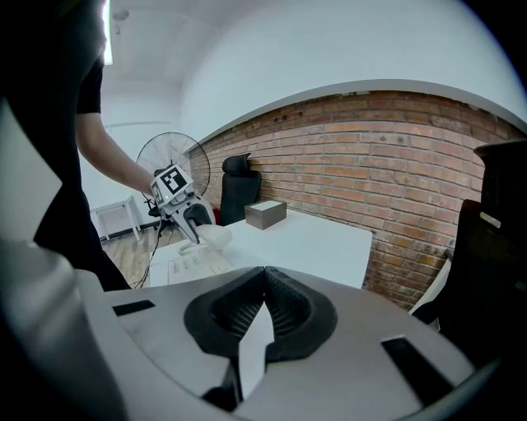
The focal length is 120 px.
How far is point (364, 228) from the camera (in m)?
0.56
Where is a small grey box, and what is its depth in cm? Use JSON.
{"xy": [262, 215], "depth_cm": 57.7}
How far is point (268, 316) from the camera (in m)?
0.21
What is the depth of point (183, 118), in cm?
193.8
